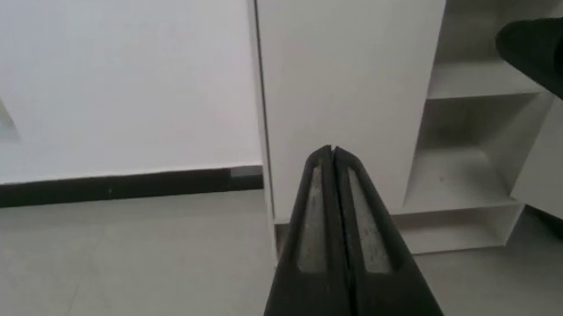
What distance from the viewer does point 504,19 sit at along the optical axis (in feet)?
2.088

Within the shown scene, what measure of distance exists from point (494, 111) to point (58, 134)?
838 mm

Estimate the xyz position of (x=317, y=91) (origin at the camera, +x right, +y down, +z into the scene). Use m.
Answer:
(0.047, -0.085, 0.481)

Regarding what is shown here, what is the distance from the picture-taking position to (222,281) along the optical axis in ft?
2.221

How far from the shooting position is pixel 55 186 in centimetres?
78.9

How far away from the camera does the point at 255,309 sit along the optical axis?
0.632m

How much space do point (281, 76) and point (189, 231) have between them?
0.434m

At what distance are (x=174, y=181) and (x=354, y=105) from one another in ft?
1.522

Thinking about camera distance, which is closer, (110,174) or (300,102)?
(300,102)

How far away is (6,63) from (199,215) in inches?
16.96

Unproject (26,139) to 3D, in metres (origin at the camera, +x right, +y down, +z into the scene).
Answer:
(-0.488, -0.035, 0.740)

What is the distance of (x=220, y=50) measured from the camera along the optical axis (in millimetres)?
677

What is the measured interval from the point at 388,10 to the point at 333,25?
6.5 cm

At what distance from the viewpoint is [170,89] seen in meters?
0.708

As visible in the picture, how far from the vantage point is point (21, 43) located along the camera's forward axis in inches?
25.66

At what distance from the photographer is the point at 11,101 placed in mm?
700

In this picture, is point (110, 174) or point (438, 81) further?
point (110, 174)

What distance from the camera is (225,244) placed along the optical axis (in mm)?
737

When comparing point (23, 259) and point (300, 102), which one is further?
point (23, 259)

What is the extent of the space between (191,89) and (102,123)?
0.187m

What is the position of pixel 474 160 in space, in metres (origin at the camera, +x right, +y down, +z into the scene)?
(0.387, 0.006, 0.721)
